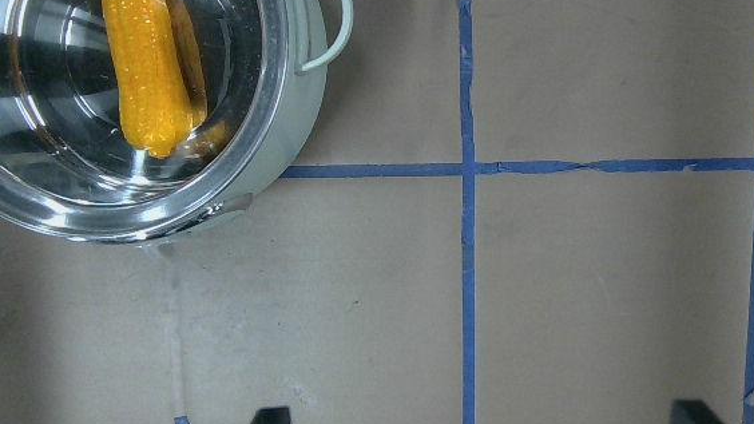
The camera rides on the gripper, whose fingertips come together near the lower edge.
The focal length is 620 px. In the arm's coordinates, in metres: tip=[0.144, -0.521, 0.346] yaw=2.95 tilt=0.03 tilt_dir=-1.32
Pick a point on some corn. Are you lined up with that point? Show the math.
Corn: pixel (158, 114)
Spot straight below the gripper: (453, 239)
Offset right in the image ~ -0.196 m
Offset up in the image ~ 0.100 m
Image right, in the arm's axes = (cos(yaw), sin(yaw)) = (cos(2.95), sin(2.95)) = (-0.982, 0.190)
Image up, in the arm's axes = (-sin(yaw), cos(yaw)) = (-0.190, -0.982)
Move = offset right * image right + offset up * image up = -0.196 * (-0.982, 0.190) + 0.100 * (-0.190, -0.982) = (0.173, -0.135) m
Goal = tip + move = (0.144, -0.521) + (0.173, -0.135) = (0.317, -0.656) m
Length of the move = sqrt(0.173**2 + (-0.135)**2) = 0.219 m
Lined up (within 0.02 m)? 0.219 >= 0.02, so no
